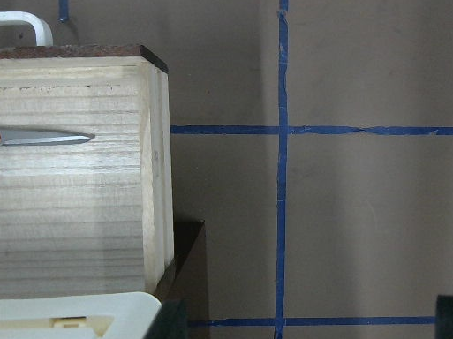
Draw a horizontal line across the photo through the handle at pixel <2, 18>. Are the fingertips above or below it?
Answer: below
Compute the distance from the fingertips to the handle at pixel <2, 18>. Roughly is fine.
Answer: 0.33 meters
